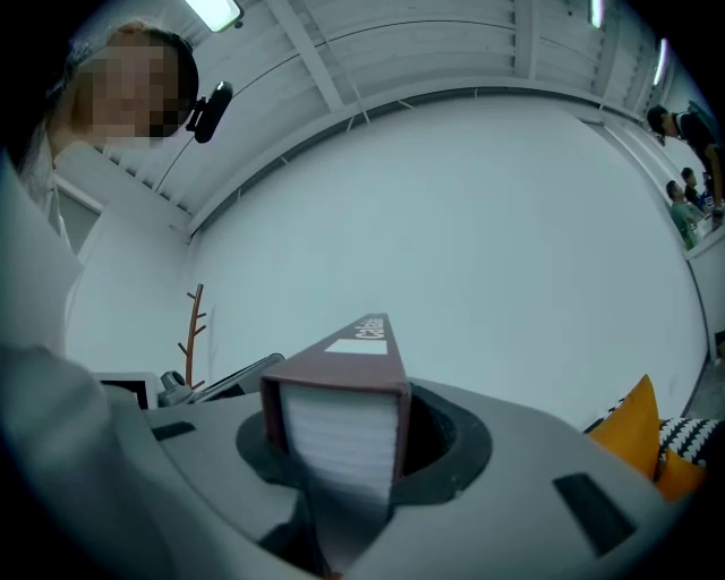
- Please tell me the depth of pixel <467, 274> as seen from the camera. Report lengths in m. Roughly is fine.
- 0.52 m
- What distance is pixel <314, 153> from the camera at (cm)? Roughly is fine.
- 109 cm
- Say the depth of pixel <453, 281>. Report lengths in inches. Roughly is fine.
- 21 in
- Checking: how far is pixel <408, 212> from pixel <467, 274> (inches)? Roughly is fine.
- 13 in
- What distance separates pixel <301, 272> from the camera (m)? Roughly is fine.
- 0.73 m
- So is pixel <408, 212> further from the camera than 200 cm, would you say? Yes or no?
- no
